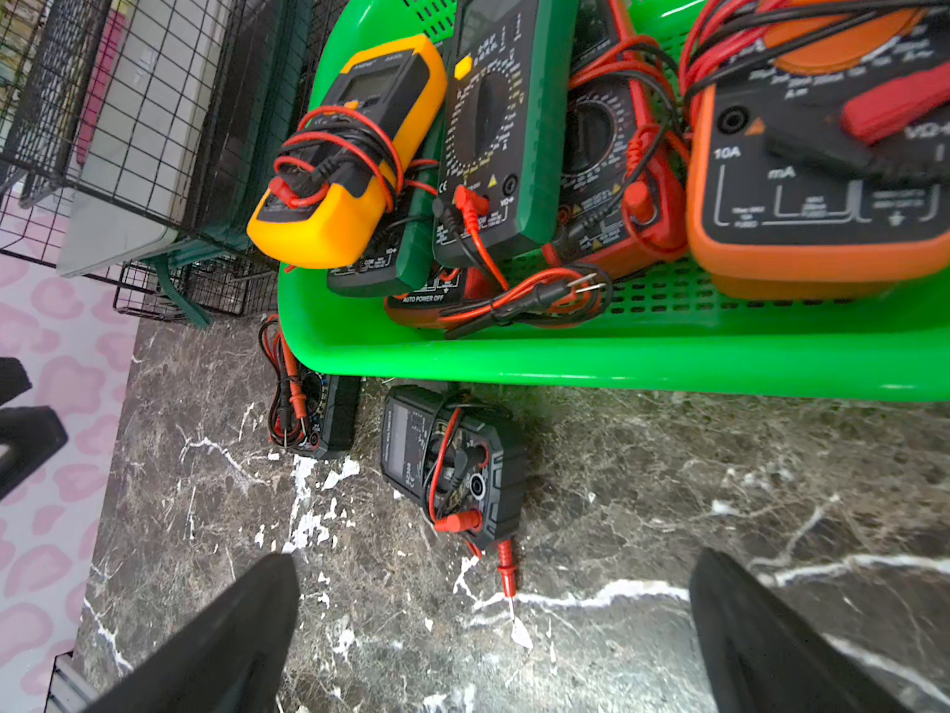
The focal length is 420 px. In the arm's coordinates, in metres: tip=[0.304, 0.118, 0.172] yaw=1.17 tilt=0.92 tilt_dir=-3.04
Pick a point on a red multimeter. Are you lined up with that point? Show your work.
Red multimeter: pixel (604, 157)
Where the gripper would land, going straight down: (655, 522)
Offset right in the image ≈ 0.007 m, after correcting for the viewing angle (in raw pixels, the point is left of the landing spot)
Offset up in the image ≈ 0.171 m
Image right, in the arm's axes = (cos(yaw), sin(yaw)) = (cos(1.17), sin(1.17)) = (0.390, 0.921)
Image up, in the arm's axes = (-sin(yaw), cos(yaw)) = (-0.921, 0.390)
Move = offset right * image right + offset up * image up = 0.007 * (0.390, 0.921) + 0.171 * (-0.921, 0.390) = (-0.155, 0.073) m
Goal = tip + move = (0.304, 0.118) + (-0.155, 0.073) = (0.149, 0.191) m
Length of the move = sqrt((-0.155)^2 + 0.073^2) = 0.171 m
Lined up (within 0.02 m)? 0.171 >= 0.02, so no
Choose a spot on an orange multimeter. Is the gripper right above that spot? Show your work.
Orange multimeter: pixel (840, 157)
Where the gripper would land, going straight down: (655, 522)
Offset right in the image ≈ 0.087 m
Offset up in the image ≈ 0.103 m
Image right, in the arm's axes = (cos(yaw), sin(yaw)) = (cos(1.17), sin(1.17)) = (0.390, 0.921)
Image up, in the arm's axes = (-sin(yaw), cos(yaw)) = (-0.921, 0.390)
Move = offset right * image right + offset up * image up = 0.087 * (0.390, 0.921) + 0.103 * (-0.921, 0.390) = (-0.061, 0.120) m
Goal = tip + move = (0.304, 0.118) + (-0.061, 0.120) = (0.243, 0.238) m
Length of the move = sqrt((-0.061)^2 + 0.120^2) = 0.135 m
Lined up (within 0.02 m)? 0.135 >= 0.02, so no
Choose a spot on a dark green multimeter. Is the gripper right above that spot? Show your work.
Dark green multimeter: pixel (506, 103)
Where the gripper would land, going straight down: (655, 522)
Offset right in the image ≈ -0.027 m
Offset up in the image ≈ 0.185 m
Image right, in the arm's axes = (cos(yaw), sin(yaw)) = (cos(1.17), sin(1.17)) = (0.390, 0.921)
Image up, in the arm's axes = (-sin(yaw), cos(yaw)) = (-0.921, 0.390)
Move = offset right * image right + offset up * image up = -0.027 * (0.390, 0.921) + 0.185 * (-0.921, 0.390) = (-0.181, 0.047) m
Goal = tip + move = (0.304, 0.118) + (-0.181, 0.047) = (0.123, 0.165) m
Length of the move = sqrt((-0.181)^2 + 0.047^2) = 0.187 m
Lined up (within 0.02 m)? 0.187 >= 0.02, so no
